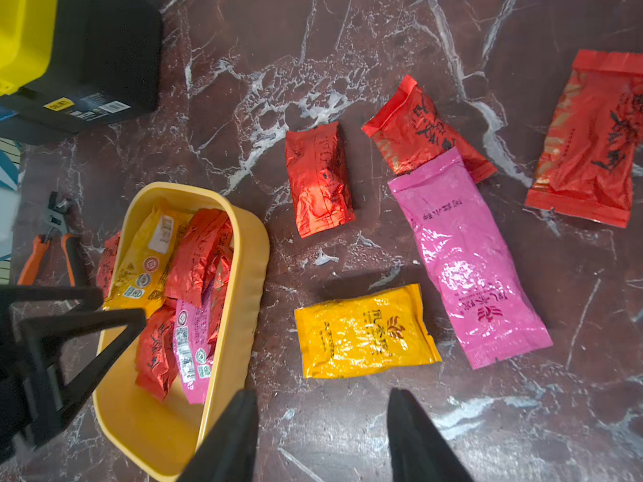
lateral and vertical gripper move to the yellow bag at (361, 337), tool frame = 3.1 cm right; 9.7 cm down.
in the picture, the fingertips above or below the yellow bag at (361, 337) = Below.
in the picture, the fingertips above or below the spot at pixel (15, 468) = Above.
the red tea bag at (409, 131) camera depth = 25.0 cm.
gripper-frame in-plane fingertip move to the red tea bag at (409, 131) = 6.8 cm right; 3.6 cm up.
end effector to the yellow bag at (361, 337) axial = 12.2 cm.
